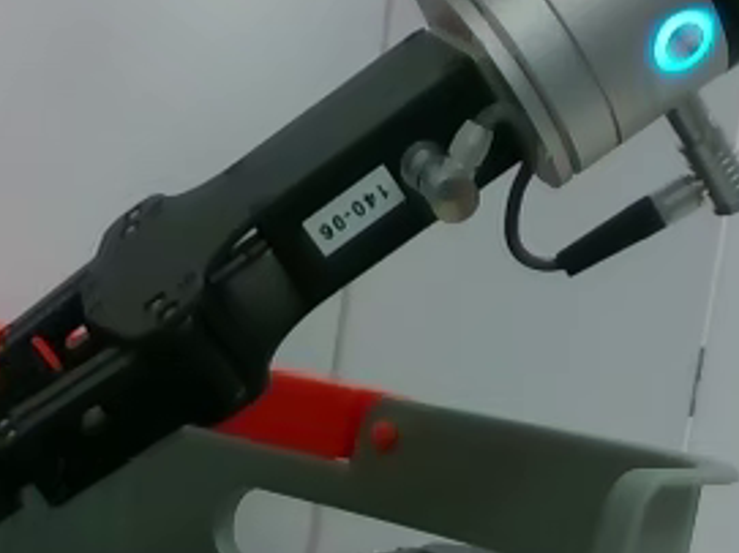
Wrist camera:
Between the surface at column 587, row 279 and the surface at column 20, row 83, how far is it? They're about 15.4 inches apart.
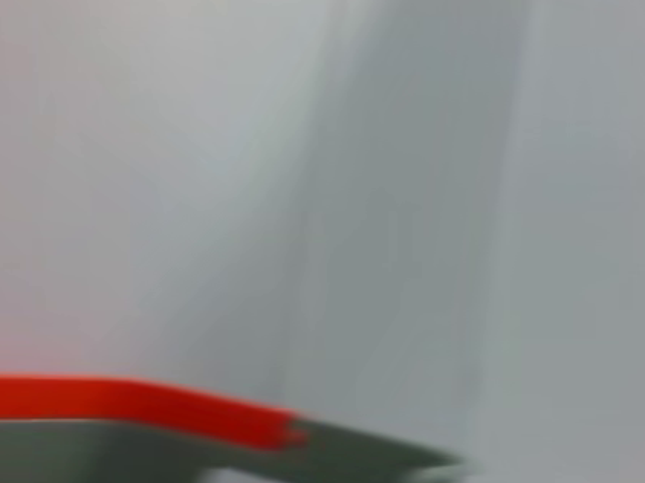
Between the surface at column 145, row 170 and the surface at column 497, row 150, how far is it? They're about 19.4 inches apart.
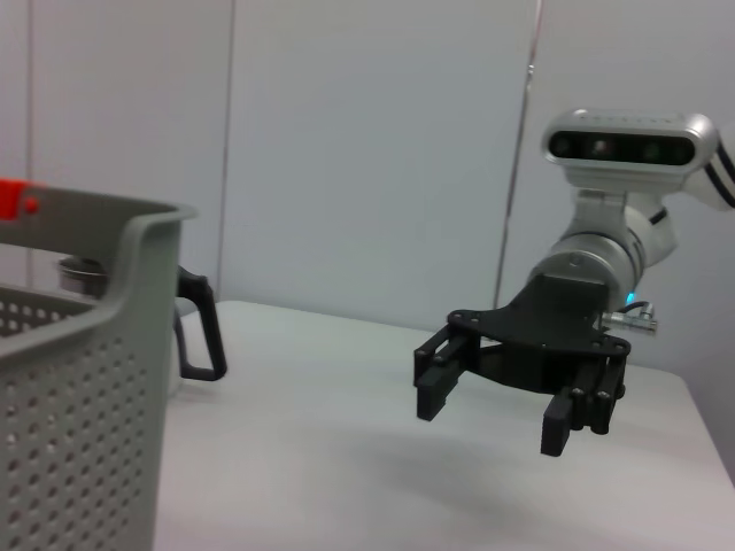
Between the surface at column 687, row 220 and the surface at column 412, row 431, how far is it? They're about 17.0 inches apart.
